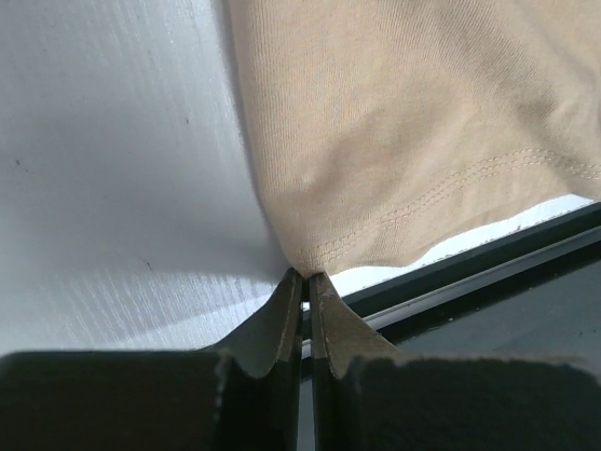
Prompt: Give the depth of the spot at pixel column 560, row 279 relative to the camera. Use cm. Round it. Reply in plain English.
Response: 21 centimeters, roughly.

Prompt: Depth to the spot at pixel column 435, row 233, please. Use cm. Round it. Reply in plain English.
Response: The depth is 16 centimeters.

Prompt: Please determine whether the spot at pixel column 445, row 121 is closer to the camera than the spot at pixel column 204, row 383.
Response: No

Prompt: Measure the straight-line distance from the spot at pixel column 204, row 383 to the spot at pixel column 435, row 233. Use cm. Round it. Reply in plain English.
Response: About 14 centimeters.

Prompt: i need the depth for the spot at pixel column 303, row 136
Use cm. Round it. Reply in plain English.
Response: Close to 12 centimeters.

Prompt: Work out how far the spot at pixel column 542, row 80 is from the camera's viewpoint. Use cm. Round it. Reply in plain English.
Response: I'd estimate 14 centimeters.

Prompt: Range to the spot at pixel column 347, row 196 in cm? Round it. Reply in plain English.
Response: Around 13 centimeters.

